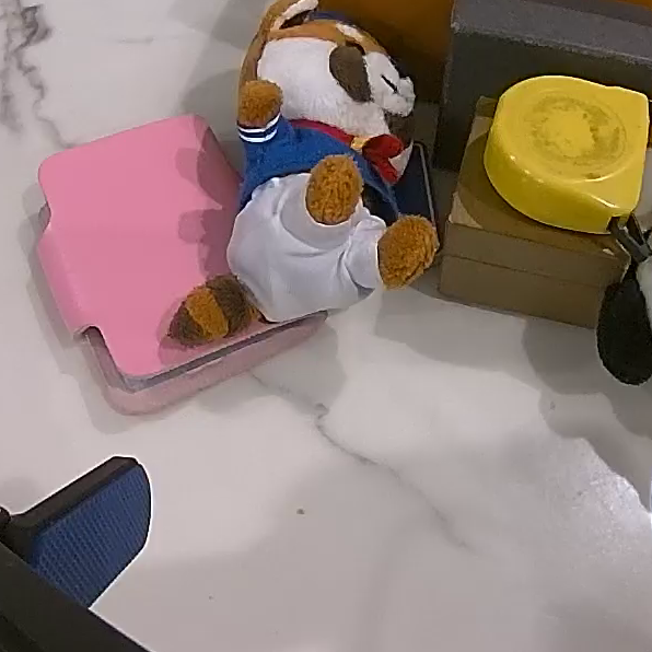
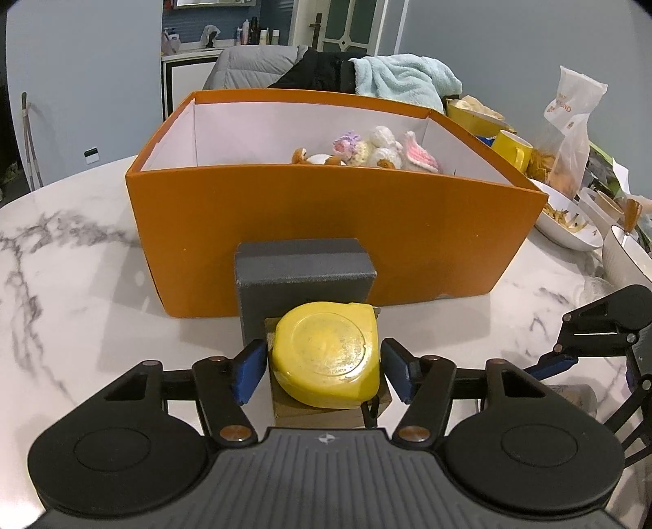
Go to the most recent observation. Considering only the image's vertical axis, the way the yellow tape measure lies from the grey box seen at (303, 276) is down.
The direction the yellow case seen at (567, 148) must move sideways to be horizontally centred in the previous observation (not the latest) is left.
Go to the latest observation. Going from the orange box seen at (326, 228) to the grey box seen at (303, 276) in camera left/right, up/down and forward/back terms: 1.1 cm to the left, 2.7 cm down and 2.0 cm back.
